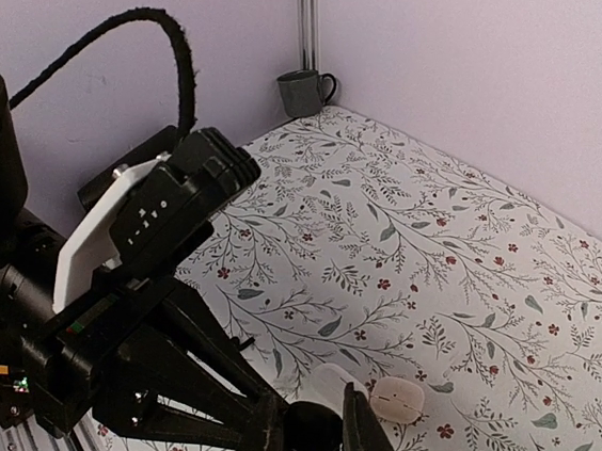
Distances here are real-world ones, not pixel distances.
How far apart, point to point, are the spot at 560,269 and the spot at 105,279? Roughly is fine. Approx. 0.55 m
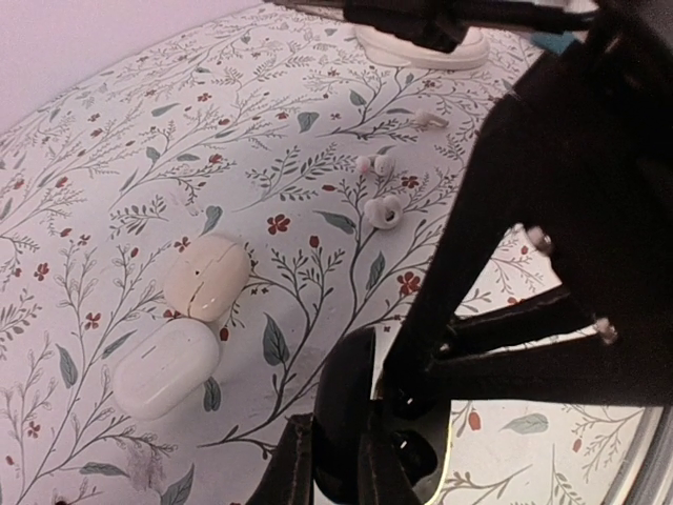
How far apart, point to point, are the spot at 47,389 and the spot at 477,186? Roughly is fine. Approx. 0.26 m
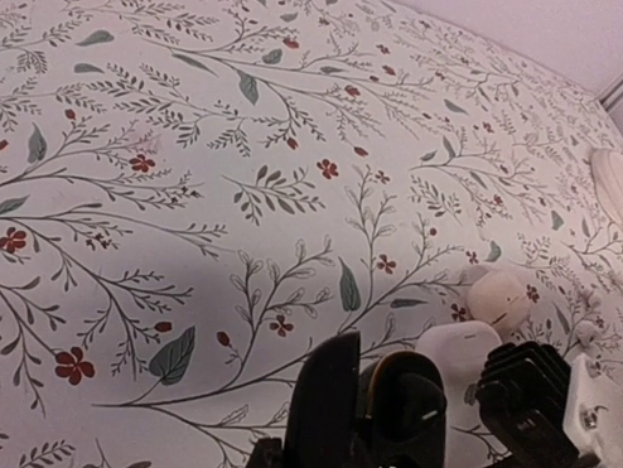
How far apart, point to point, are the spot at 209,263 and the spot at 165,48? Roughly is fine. Approx. 0.19 m
